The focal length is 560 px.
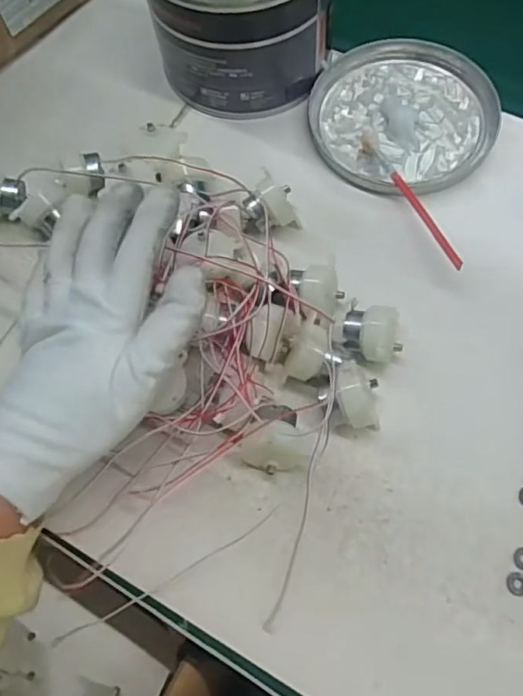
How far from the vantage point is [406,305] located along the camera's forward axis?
34.6 cm

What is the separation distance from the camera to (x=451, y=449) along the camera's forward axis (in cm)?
31.3

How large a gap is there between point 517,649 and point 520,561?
1.56 inches

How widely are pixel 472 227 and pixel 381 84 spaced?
134 millimetres

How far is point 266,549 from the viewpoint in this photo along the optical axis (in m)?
0.302

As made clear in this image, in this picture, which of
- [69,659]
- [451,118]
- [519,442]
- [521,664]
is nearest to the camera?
[521,664]

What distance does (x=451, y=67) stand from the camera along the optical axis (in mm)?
404

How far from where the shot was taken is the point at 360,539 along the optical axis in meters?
0.298

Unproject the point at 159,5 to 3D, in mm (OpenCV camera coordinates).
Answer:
(-65, -219, 351)

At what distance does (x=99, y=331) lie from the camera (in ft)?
0.918

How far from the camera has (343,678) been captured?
27.7 centimetres

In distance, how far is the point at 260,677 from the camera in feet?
0.925

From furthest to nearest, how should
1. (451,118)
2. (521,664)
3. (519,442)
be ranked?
(451,118) > (519,442) > (521,664)

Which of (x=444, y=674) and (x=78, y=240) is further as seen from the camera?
(x=78, y=240)

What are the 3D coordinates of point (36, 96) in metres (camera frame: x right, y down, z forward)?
(-0.171, -0.192, 0.425)

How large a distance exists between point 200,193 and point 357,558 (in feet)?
0.768

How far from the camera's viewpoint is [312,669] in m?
0.280

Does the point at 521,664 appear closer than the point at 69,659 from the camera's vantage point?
Yes

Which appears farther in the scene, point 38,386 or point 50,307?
point 50,307

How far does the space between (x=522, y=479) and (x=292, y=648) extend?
0.483ft

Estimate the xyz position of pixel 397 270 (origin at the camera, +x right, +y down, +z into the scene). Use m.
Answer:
(0.087, -0.050, 0.354)

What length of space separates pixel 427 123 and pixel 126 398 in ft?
0.936

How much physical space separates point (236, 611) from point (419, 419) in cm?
14.1
